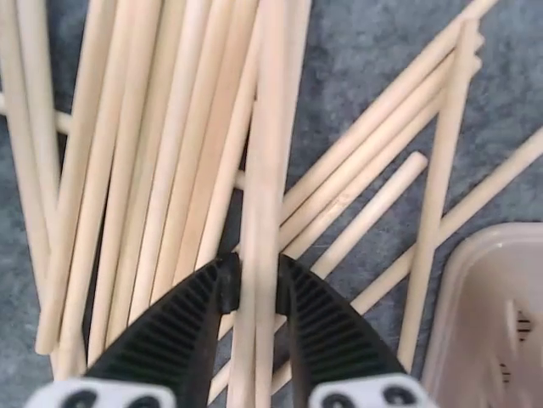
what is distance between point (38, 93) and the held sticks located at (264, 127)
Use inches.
2.3 inches
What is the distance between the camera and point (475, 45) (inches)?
3.8 inches
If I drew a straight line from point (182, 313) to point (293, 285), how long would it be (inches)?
1.2 inches
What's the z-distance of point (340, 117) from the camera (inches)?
4.2 inches
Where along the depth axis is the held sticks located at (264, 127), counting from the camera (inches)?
3.7 inches
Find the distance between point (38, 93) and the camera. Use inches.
3.8 inches
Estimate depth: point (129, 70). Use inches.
3.7 inches
